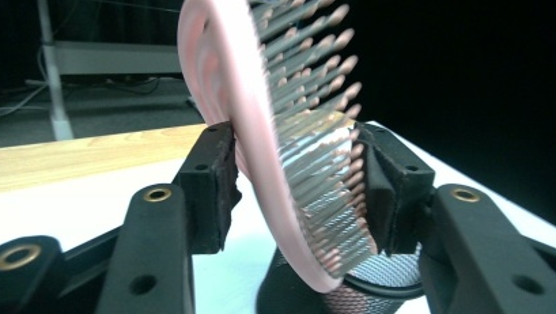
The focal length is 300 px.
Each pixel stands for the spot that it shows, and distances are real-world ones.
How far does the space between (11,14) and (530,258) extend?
5.420 feet

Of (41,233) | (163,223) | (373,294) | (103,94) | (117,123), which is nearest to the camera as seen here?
(163,223)

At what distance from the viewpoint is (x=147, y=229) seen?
0.062 metres

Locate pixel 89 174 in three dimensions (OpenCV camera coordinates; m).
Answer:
(-0.186, 0.017, 0.286)

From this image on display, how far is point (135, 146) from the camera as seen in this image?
356mm

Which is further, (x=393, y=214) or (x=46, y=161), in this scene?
(x=46, y=161)

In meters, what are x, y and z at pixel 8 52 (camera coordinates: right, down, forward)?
(-1.149, -0.447, 1.241)

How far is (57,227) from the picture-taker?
22.6 cm

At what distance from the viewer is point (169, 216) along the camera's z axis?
6.5 centimetres

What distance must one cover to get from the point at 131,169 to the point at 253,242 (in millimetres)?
150

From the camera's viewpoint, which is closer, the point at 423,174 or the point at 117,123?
the point at 423,174

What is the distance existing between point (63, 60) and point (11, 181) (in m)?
1.319

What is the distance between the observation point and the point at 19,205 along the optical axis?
0.234 metres

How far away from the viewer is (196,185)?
2.99 inches

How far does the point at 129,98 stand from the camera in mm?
1735

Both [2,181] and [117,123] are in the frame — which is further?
[117,123]

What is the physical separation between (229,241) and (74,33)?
65.05 inches

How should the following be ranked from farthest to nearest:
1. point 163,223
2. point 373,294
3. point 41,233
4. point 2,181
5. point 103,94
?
point 103,94 > point 2,181 > point 41,233 > point 373,294 > point 163,223

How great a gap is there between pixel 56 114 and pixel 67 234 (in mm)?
1391

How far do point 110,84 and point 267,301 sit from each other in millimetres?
1988

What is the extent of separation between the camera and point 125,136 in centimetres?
37.2

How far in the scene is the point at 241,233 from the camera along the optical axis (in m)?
0.269

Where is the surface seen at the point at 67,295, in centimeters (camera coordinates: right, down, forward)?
(-4.2, 2.8, 5.8)
